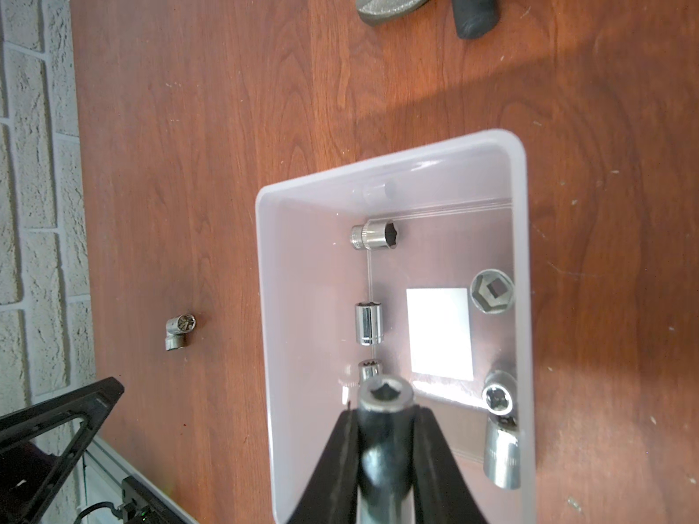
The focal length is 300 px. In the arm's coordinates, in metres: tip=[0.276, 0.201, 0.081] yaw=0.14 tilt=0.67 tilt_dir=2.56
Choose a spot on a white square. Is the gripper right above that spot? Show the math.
White square: pixel (440, 335)
Spot straight below the gripper: (459, 358)
Gap right in the picture ≈ -0.011 m
Gap up in the picture ≈ 0.010 m
Picture right, in the arm's axes = (cos(yaw), sin(yaw)) = (cos(0.14), sin(0.14)) = (0.990, 0.140)
Picture up, in the arm's axes = (-sin(yaw), cos(yaw)) = (-0.140, 0.990)
Move = gap right × picture right + gap up × picture up = -0.011 × (0.990, 0.140) + 0.010 × (-0.140, 0.990) = (-0.012, 0.008) m
New position = tip + move = (0.276, 0.201) + (-0.012, 0.008) = (0.264, 0.209) m
Distance to move = √((-0.012)² + 0.008²) = 0.014 m
Lined up (within 0.02 m)? 0.014 < 0.02, so yes
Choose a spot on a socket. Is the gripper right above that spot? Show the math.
Socket: pixel (385, 396)
Spot straight below the gripper: (459, 358)
Gap right in the picture ≈ 0.005 m (measured in the arm's xy plane; from this camera angle, the point appears left of the landing spot)
Gap up in the picture ≈ 0.017 m (measured in the arm's xy plane; from this camera angle, the point appears below the landing spot)
Picture right, in the arm's axes = (cos(yaw), sin(yaw)) = (cos(0.14), sin(0.14)) = (0.990, 0.140)
Picture up, in the arm's axes = (-sin(yaw), cos(yaw)) = (-0.140, 0.990)
Move = gap right × picture right + gap up × picture up = 0.005 × (0.990, 0.140) + 0.017 × (-0.140, 0.990) = (0.003, 0.018) m
New position = tip + move = (0.276, 0.201) + (0.003, 0.018) = (0.279, 0.219) m
Distance to move = √(0.003² + 0.018²) = 0.018 m
Lined up (within 0.02 m)? 0.018 < 0.02, so yes
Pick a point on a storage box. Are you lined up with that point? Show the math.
Storage box: pixel (299, 283)
Spot straight below the gripper: (459, 358)
Gap right in the picture ≈ -0.065 m
Gap up in the picture ≈ 0.037 m
Picture right, in the arm's axes = (cos(yaw), sin(yaw)) = (cos(0.14), sin(0.14)) = (0.990, 0.140)
Picture up, in the arm's axes = (-sin(yaw), cos(yaw)) = (-0.140, 0.990)
Move = gap right × picture right + gap up × picture up = -0.065 × (0.990, 0.140) + 0.037 × (-0.140, 0.990) = (-0.070, 0.028) m
New position = tip + move = (0.276, 0.201) + (-0.070, 0.028) = (0.206, 0.229) m
Distance to move = √((-0.070)² + 0.028²) = 0.075 m
Lined up (within 0.02 m)? 0.075 ≥ 0.02, so no
